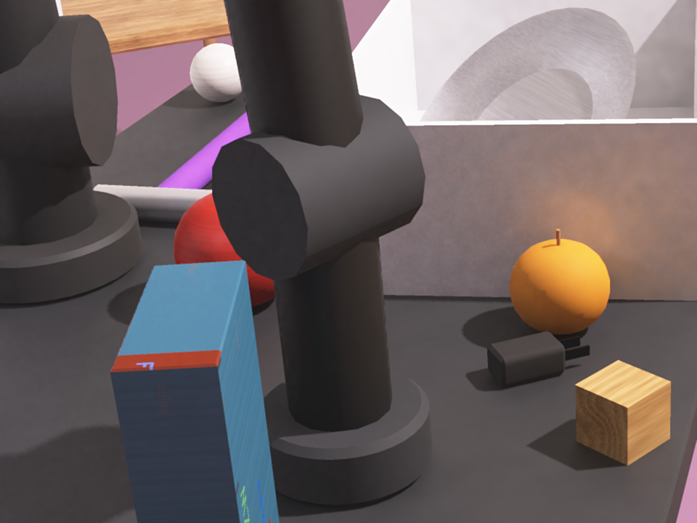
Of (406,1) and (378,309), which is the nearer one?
(378,309)

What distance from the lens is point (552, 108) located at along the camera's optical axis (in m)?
0.98

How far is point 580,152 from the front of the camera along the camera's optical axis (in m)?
0.83

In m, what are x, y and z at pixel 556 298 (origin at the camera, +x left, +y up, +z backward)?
(-0.124, -0.022, -0.803)

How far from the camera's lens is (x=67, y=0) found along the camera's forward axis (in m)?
2.60

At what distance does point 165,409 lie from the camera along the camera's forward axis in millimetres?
497

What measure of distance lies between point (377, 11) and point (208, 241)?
3.39 m

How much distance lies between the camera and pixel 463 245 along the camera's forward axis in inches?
34.59

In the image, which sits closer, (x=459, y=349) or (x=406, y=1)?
(x=459, y=349)

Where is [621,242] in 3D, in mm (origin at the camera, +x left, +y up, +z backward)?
(-173, 12, -854)

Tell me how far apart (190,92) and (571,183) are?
614mm

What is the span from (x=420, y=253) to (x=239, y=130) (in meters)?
0.34

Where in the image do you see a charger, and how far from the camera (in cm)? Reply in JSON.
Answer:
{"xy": [532, 357], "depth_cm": 77.7}

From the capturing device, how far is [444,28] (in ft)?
3.95

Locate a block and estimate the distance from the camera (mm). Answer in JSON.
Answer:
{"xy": [623, 412], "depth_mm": 689}

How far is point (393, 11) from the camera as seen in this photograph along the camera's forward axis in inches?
44.48

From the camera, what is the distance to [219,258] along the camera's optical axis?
861 mm

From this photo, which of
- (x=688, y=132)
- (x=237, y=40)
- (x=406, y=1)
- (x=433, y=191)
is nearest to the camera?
(x=237, y=40)

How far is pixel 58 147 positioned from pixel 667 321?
1.361 feet
